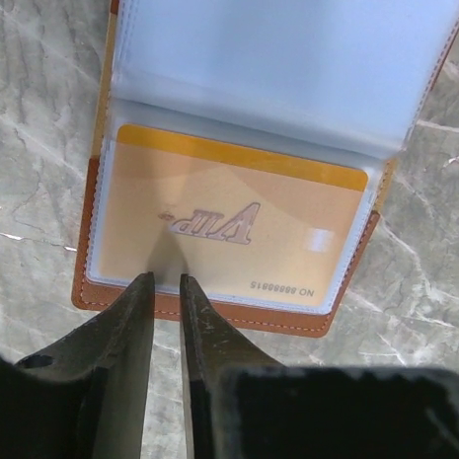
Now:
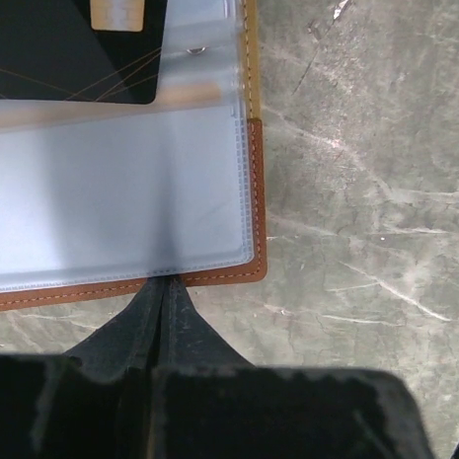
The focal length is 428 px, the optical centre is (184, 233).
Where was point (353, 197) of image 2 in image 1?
[405, 288]
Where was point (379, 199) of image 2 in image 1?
[420, 293]
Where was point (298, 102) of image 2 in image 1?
[398, 214]
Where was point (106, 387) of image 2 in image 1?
on the gripper
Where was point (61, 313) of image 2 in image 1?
hidden
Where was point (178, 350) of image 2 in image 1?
on the gripper
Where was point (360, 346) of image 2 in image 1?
hidden
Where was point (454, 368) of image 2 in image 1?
hidden
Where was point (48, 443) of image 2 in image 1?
on the gripper
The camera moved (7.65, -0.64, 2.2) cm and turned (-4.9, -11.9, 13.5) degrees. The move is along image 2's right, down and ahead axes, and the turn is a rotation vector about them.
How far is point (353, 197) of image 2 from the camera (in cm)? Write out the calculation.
Same point in image 1: (405, 288)
Lens distortion: small
With the camera's turn undone = (405, 288) rotated by (4.9, 11.9, -13.5) degrees = (535, 185)
Parallax in x = 535 - 353 = 182 px
Pixels from centre = 535 - 184 = 351 px
Depth = (focal length * move right - pixels from centre * move ahead) / parallax = (428 * 7.65 - 351 * 2.2) / 182 = (3274.2 - 772.2) / 182 = 2502 / 182 = 13.7 cm
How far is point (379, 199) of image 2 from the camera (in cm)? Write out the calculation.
Same point in image 1: (420, 293)
Lens distortion: small
With the camera's turn undone = (420, 293) rotated by (4.9, 11.9, -13.5) degrees = (556, 186)
Parallax in x = 556 - 379 = 177 px
Pixels from centre = 556 - 184 = 372 px
Depth = (focal length * move right - pixels from centre * move ahead) / parallax = (428 * 7.65 - 372 * 2.2) / 177 = (3274.2 - 818.4) / 177 = 2455.8 / 177 = 13.9 cm
